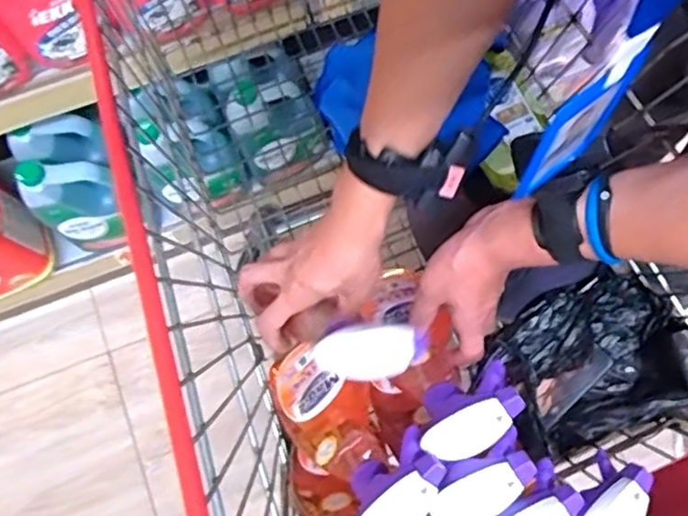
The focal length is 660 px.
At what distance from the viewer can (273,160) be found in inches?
43.23

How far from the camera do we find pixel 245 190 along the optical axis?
113.5cm

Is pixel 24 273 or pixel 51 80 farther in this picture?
pixel 24 273

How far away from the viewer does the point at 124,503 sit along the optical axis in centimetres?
118.3

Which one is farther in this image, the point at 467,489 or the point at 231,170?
the point at 231,170

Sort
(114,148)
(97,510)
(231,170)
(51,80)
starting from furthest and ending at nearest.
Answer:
(97,510), (231,170), (51,80), (114,148)

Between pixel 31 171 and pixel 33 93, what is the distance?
0.368 ft

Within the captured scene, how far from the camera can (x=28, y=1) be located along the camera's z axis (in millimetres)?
786

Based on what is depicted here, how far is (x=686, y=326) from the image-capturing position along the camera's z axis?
26.44 inches

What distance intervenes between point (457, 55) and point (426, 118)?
0.053 meters

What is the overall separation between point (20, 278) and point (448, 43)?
0.887m

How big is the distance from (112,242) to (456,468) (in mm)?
794

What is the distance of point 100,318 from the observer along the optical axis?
1289mm

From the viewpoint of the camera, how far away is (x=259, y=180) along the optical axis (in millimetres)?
1115

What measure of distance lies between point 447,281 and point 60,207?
679mm

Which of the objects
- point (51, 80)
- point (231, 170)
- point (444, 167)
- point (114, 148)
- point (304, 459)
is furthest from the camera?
point (231, 170)

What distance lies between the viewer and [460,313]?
562mm

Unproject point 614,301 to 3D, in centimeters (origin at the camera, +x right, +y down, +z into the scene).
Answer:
(30.1, 4.8, 72.4)

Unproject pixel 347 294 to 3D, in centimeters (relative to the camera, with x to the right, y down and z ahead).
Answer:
(0.3, 3.0, 54.7)

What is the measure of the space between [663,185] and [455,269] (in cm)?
17.7

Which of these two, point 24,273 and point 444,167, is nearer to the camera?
point 444,167

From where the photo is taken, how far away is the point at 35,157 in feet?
3.236

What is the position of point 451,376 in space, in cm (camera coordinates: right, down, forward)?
(9.5, 10.4, 58.4)
